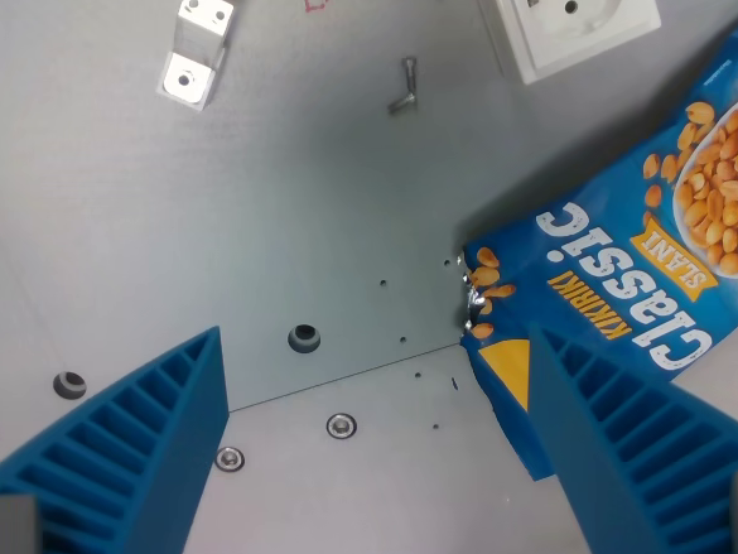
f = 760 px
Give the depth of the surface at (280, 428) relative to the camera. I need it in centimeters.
45.1 cm
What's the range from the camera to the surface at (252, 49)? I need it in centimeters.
35.9 cm
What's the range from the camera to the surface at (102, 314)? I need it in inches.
16.4 in
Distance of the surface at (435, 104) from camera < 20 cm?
no
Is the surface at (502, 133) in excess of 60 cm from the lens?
no
